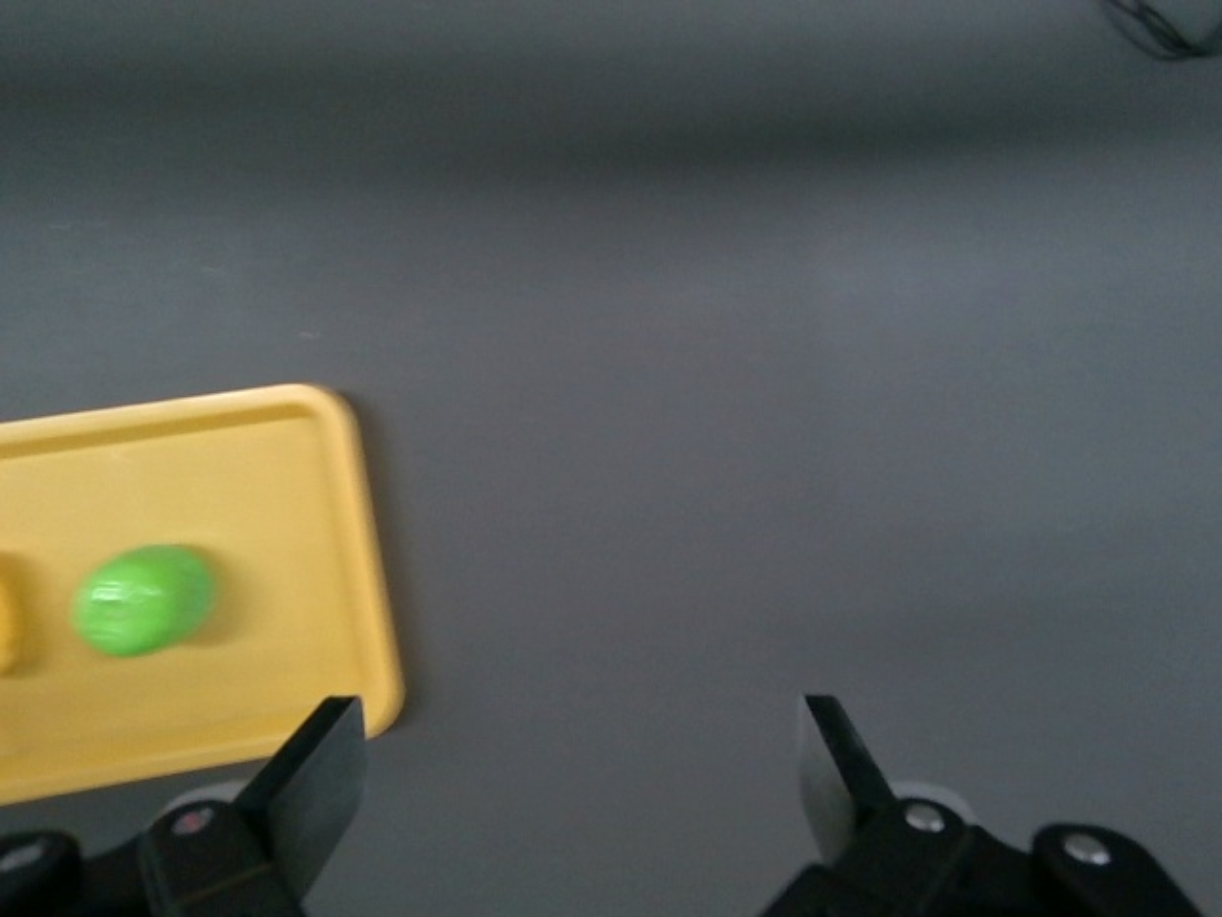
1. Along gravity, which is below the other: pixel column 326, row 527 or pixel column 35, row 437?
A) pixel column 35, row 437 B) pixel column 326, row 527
B) pixel column 326, row 527
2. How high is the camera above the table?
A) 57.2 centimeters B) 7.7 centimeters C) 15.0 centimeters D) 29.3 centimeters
A) 57.2 centimeters
